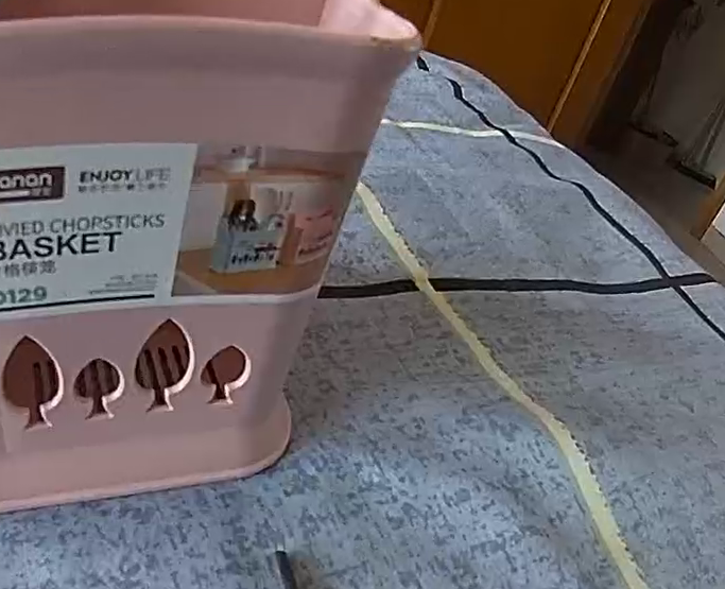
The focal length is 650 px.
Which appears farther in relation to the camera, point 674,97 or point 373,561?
point 674,97

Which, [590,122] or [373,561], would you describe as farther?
[590,122]

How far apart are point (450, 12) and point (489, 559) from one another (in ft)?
4.664

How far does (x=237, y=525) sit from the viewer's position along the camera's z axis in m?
0.140

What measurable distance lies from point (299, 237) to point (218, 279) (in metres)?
0.017

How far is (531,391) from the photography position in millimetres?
211

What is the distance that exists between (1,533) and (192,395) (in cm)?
5.3

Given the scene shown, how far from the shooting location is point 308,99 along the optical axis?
10.1 centimetres

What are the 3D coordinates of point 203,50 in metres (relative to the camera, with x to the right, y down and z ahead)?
(-0.021, -0.036, 0.087)

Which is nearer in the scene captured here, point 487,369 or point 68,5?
point 68,5

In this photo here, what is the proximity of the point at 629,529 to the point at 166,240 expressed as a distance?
0.501 ft

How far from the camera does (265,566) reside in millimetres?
134

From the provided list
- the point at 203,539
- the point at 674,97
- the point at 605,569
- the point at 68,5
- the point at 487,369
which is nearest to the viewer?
the point at 68,5

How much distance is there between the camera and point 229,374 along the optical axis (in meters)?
0.140

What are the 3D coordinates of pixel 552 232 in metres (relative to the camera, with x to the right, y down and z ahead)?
(0.093, -0.034, 0.316)

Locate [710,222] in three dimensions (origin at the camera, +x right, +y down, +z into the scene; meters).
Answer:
(1.534, -0.413, 2.626)

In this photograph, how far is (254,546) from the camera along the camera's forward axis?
0.137m

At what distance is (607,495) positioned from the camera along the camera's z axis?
0.599 ft

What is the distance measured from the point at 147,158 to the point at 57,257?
0.074ft

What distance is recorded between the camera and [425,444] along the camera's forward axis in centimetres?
17.7

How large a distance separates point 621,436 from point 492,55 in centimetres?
146.7

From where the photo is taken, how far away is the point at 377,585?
139mm

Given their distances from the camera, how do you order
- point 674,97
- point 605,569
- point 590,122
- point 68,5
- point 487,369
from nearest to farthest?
1. point 68,5
2. point 605,569
3. point 487,369
4. point 590,122
5. point 674,97
